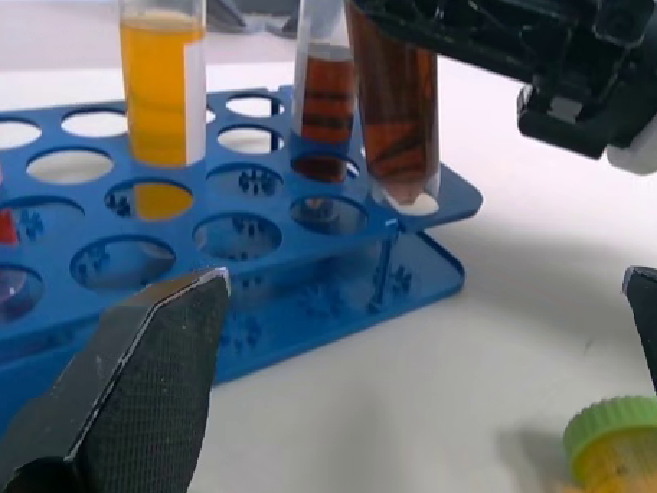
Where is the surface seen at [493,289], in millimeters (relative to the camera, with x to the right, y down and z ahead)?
(71, 18, 242)

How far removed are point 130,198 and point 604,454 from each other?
167 mm

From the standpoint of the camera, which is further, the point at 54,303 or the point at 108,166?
the point at 108,166

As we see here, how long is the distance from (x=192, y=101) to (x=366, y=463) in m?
0.133

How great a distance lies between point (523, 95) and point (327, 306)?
105 mm

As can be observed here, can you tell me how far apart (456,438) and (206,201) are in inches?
4.41

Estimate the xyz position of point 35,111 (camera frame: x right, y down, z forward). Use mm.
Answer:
(-114, -53, 231)

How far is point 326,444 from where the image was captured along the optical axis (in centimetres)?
17.2

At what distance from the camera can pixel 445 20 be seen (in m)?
0.146

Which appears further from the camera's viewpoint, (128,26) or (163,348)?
(128,26)

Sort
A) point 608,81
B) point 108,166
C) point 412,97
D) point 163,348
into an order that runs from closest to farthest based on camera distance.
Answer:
point 163,348 → point 608,81 → point 412,97 → point 108,166

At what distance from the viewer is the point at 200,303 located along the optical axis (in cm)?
9.0

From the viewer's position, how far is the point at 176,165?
0.210 m

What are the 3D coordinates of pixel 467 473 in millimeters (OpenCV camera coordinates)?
(41, 68, 167)

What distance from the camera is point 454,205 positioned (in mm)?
210

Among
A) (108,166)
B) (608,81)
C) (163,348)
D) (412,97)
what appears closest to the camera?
(163,348)

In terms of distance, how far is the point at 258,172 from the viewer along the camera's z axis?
22.2 cm

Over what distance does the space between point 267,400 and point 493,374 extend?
80 mm

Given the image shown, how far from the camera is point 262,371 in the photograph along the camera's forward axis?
7.74 inches

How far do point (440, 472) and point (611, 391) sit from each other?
0.077 metres

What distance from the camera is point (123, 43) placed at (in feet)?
0.621

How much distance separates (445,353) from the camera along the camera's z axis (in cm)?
20.9
